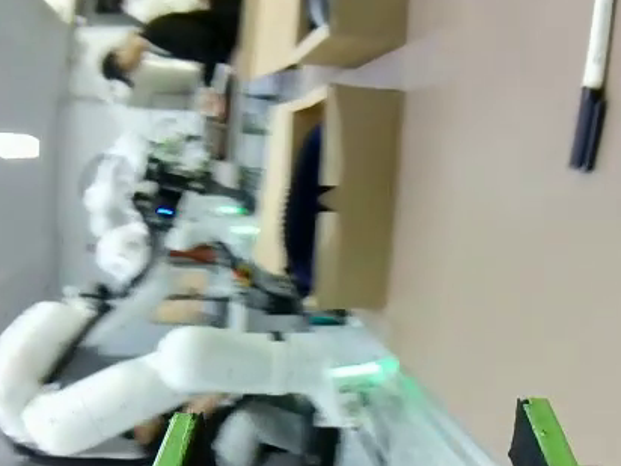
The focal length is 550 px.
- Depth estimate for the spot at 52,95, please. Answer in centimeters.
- 465.0 cm
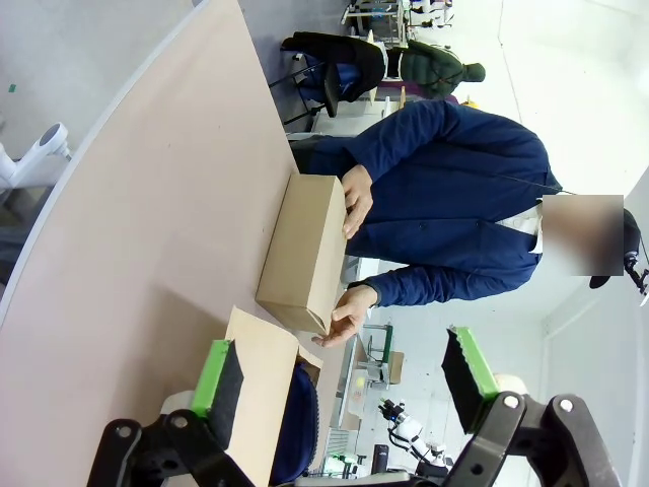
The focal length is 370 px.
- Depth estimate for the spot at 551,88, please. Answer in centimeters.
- 284.5 cm
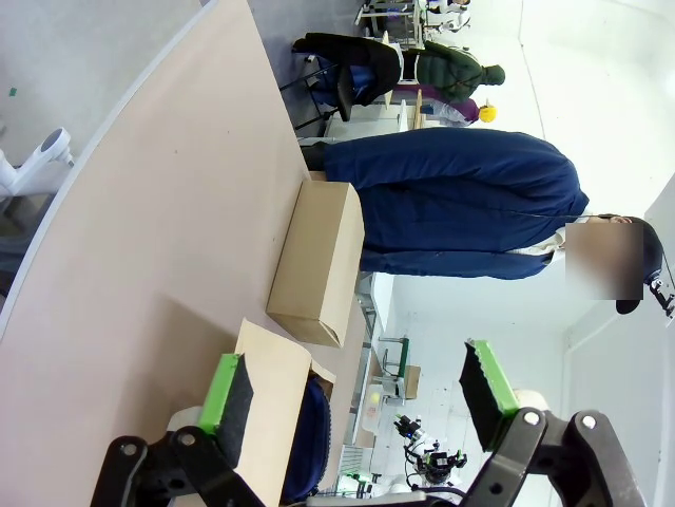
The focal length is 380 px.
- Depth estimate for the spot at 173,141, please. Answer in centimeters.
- 32.8 cm
